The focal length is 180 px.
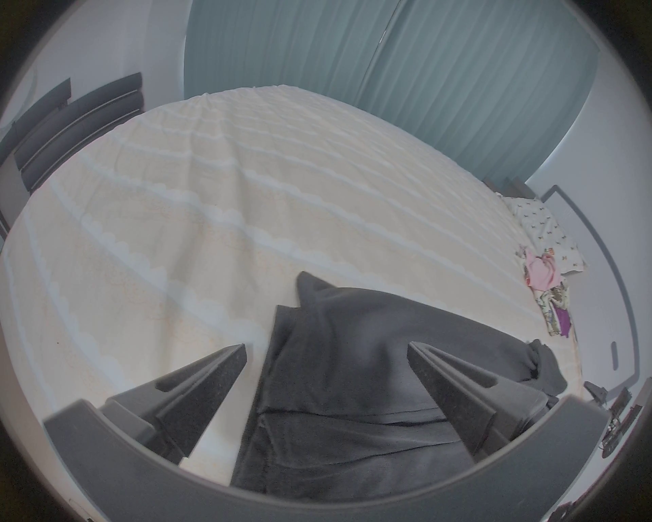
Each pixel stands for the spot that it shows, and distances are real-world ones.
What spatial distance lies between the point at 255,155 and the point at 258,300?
0.21 m

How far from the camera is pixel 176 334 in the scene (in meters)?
0.09

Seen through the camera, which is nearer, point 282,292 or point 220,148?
point 282,292

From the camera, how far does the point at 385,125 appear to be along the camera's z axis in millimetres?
683

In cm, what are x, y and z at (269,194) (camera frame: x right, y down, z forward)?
(-6.2, -7.3, 18.1)

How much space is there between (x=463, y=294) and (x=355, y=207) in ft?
0.60

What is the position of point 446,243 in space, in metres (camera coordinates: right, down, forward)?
(0.192, -0.029, 0.245)

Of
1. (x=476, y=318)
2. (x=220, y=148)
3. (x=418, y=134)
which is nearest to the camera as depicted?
(x=476, y=318)

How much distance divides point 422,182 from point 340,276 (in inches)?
14.07

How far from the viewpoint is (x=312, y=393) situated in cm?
8.9

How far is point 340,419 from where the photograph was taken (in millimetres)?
82

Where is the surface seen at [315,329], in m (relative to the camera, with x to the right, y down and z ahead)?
(-0.006, 0.043, 0.107)

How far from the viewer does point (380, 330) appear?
0.12 metres

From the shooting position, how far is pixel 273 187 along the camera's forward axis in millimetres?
189

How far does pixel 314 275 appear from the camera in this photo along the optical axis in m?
0.15

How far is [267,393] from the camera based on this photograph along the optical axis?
8.7 cm

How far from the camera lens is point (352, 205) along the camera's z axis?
0.22m

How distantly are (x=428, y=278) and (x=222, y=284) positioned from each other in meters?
0.21

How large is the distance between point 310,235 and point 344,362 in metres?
0.11

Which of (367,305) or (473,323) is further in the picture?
(473,323)

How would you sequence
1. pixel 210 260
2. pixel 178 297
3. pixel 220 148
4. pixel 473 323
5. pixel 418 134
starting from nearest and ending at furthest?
pixel 178 297 → pixel 210 260 → pixel 473 323 → pixel 220 148 → pixel 418 134

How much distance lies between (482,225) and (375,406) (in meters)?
0.52

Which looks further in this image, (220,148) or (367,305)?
(220,148)
